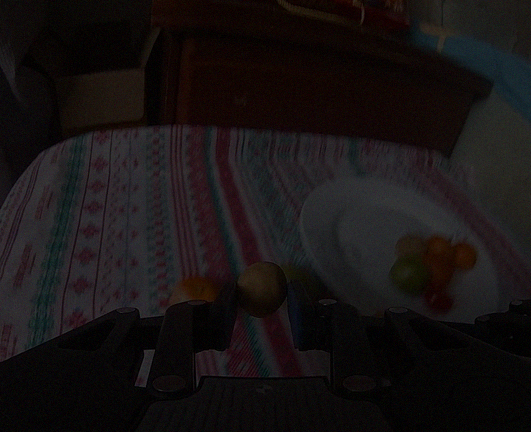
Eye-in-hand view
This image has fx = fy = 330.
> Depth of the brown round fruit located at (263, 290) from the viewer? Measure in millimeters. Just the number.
145
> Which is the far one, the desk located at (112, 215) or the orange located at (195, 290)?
desk
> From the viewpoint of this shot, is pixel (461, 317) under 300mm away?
yes
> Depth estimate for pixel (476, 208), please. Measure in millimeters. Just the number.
379
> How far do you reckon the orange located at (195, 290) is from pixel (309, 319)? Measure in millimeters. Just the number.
96
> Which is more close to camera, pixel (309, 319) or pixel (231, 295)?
pixel (309, 319)
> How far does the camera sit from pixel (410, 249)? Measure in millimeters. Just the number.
257
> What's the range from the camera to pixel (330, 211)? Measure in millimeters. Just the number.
296
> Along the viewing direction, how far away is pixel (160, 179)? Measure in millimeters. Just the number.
300
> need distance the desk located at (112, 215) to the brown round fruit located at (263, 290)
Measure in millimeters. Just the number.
171
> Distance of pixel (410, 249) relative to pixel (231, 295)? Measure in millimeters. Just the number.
184
